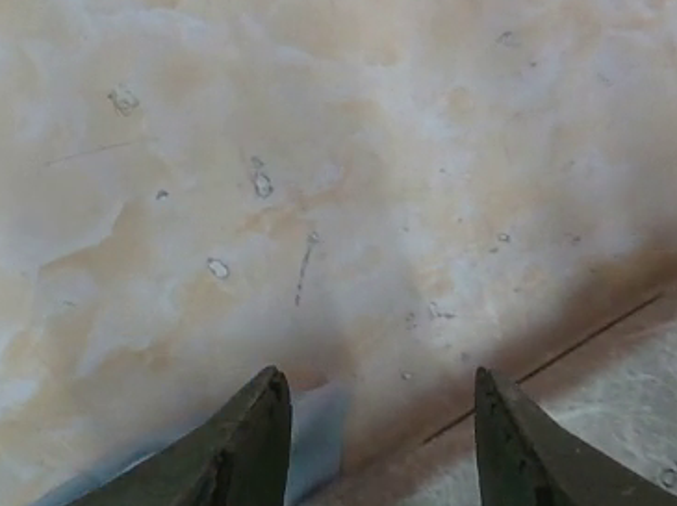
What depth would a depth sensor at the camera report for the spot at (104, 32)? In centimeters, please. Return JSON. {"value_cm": 18.4}
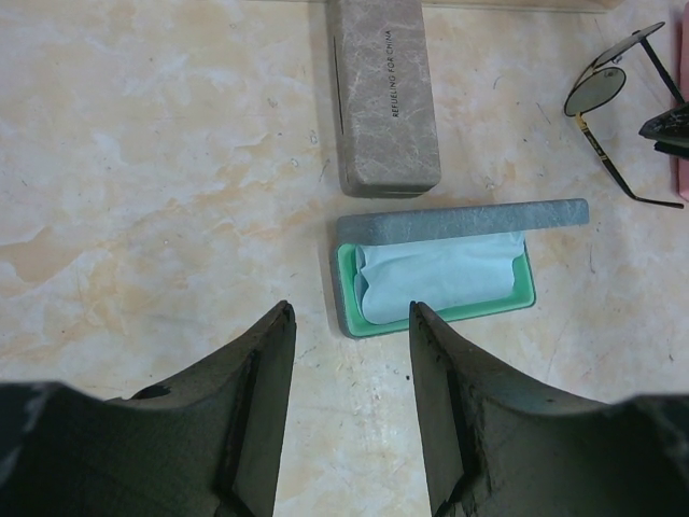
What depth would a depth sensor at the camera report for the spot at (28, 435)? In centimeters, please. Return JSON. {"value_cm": 3.3}
